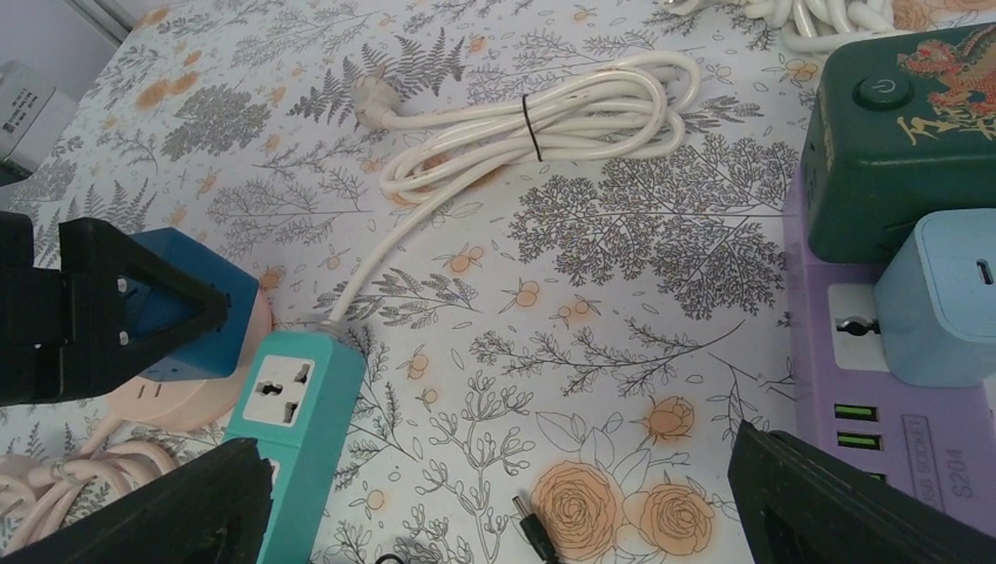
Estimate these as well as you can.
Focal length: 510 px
In the camera image, is it false that the purple strip near (863, 376) isn't on the teal strip near (294, 429)'s left?
no

To correct an aim that landed on the purple strip near (863, 376) when the teal strip near (294, 429) was the target, which way in the image should it move, right or left?
left

